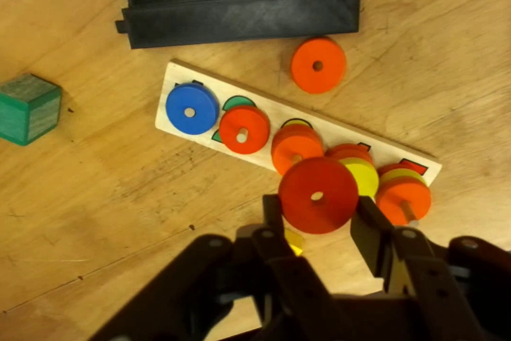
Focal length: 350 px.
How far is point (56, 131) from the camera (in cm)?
29.2
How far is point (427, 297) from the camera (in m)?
0.087
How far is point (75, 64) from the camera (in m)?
0.261
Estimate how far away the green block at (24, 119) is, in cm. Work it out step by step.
True size ≈ 5.3 cm
Edge pixels: (24, 145), (25, 74)
Apparent size = √((25 - 24)² + (145 - 74)²) = 71 px
Depth = focal length · true size / apparent size = 350 · 5.3 / 71 = 26.1 cm
